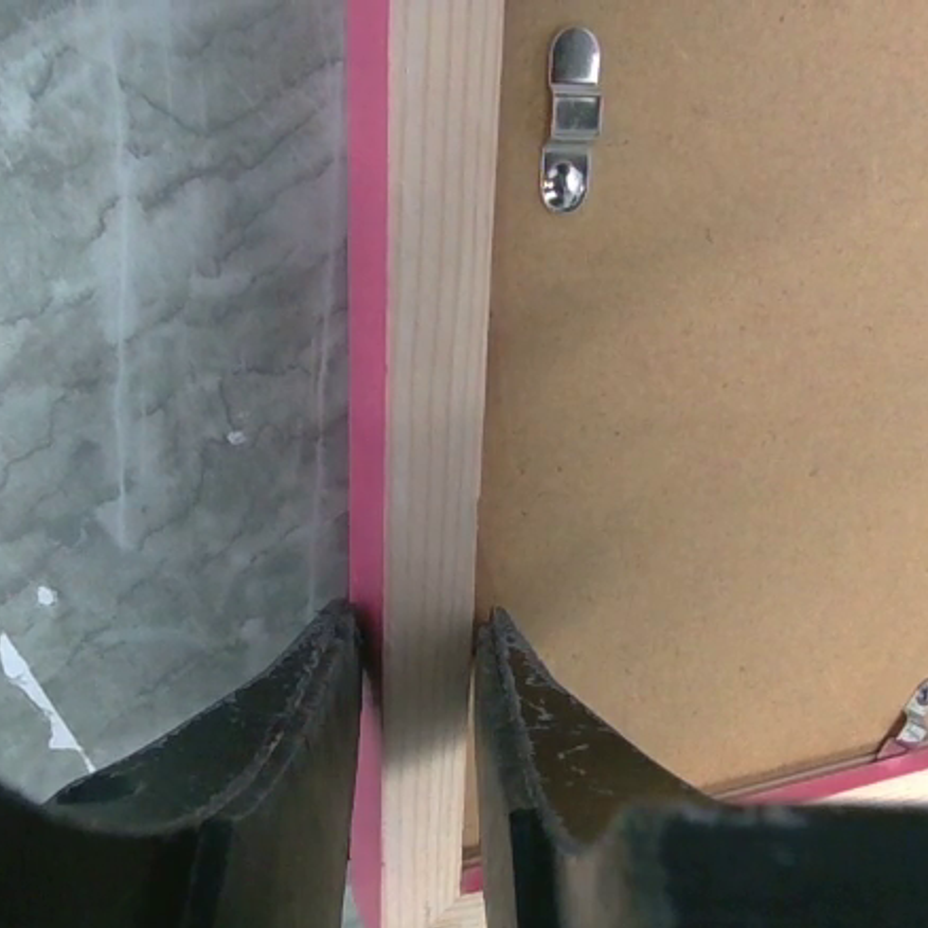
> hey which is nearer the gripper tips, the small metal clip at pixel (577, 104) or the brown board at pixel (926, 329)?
the small metal clip
